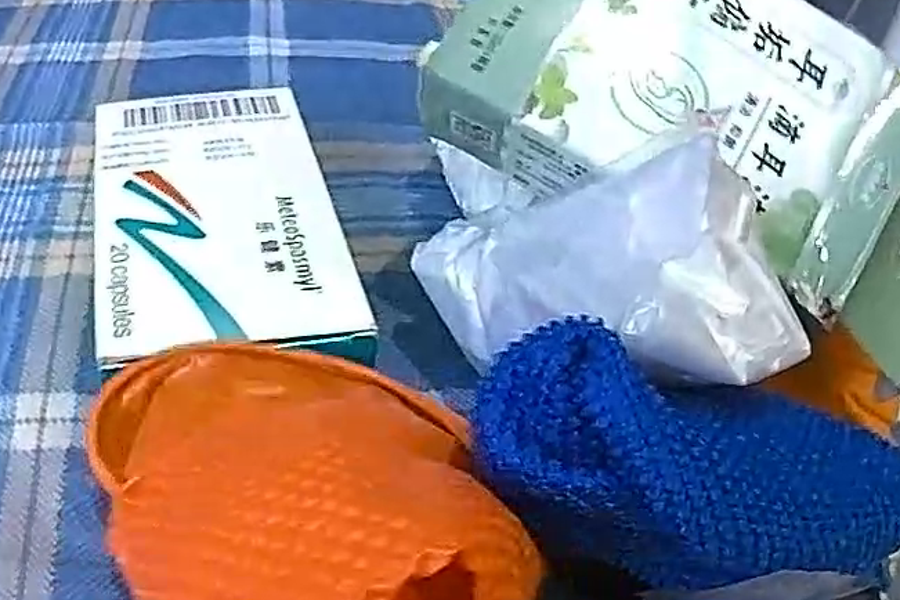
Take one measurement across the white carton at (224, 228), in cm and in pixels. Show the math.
Physical size ≈ 4.9 cm
Edge pixels: (94, 233), (339, 224)
Size in the image = sqrt((339 - 94)^2 + (233 - 224)^2) = 245 px
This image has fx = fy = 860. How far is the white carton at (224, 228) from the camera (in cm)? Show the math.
Depth = focal length * physical size / size in the image = 860 * 4.9 / 245 = 17.2 cm
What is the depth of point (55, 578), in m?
0.133
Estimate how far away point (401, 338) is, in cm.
17.6
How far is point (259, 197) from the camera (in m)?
0.169
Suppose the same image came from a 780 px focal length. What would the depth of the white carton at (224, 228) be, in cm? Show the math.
Depth = focal length * physical size / size in the image = 780 * 4.9 / 245 = 15.6 cm
